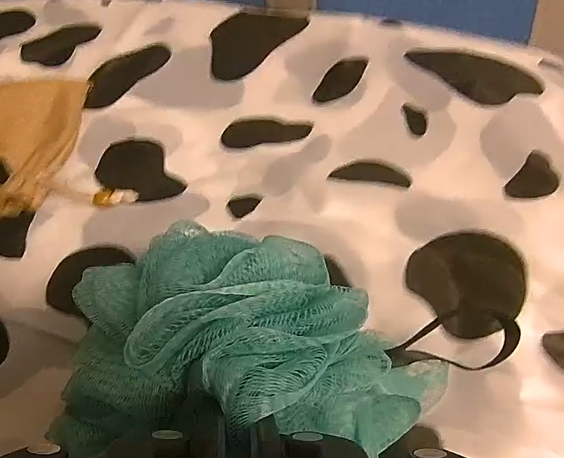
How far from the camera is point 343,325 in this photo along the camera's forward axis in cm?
15.2

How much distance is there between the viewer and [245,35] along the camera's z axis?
45.3 cm

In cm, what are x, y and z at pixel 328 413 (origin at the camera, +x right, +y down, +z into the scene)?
(1.2, 4.5, 13.4)

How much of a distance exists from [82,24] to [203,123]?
18.6 centimetres

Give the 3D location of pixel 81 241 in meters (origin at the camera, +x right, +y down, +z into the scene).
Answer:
(-0.118, 0.006, 0.319)

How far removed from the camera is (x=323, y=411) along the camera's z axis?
13.3cm

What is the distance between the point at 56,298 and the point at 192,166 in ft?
0.427

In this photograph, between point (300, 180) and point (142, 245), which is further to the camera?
point (300, 180)

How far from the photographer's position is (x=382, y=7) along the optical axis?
44.2 centimetres

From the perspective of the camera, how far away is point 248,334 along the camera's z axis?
140 mm

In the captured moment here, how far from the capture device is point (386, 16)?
44.6 centimetres

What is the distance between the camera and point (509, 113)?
0.371 meters

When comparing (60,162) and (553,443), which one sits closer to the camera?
(553,443)

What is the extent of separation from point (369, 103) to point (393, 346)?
198 millimetres

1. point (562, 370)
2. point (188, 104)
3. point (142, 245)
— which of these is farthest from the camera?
point (188, 104)

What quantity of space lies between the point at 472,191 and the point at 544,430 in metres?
0.159

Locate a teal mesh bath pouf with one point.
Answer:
(243, 349)

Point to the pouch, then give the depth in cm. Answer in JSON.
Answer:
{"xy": [23, 130], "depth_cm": 36.7}

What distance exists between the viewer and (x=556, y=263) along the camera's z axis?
29.6cm
